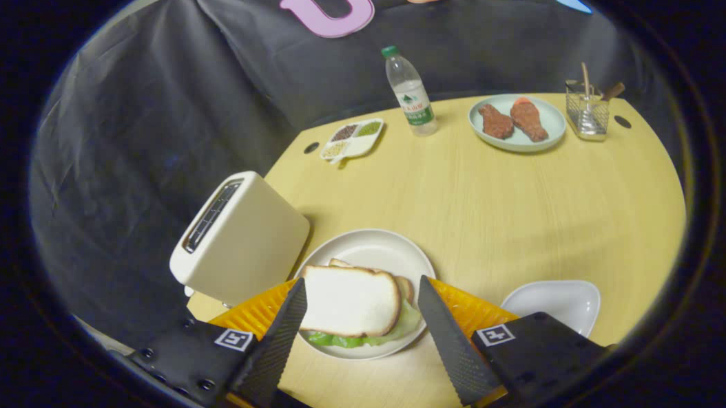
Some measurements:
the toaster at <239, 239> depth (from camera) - 28cm
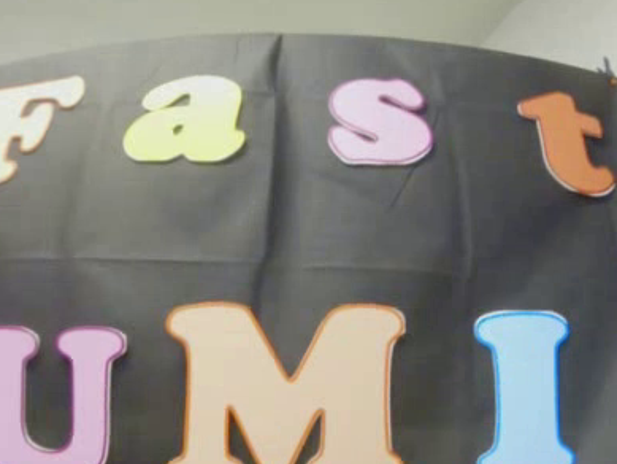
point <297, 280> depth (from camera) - 78cm
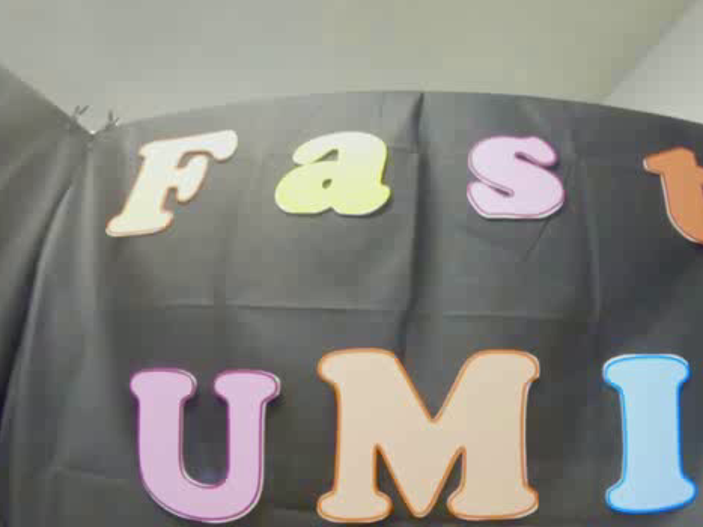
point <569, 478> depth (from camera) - 64cm
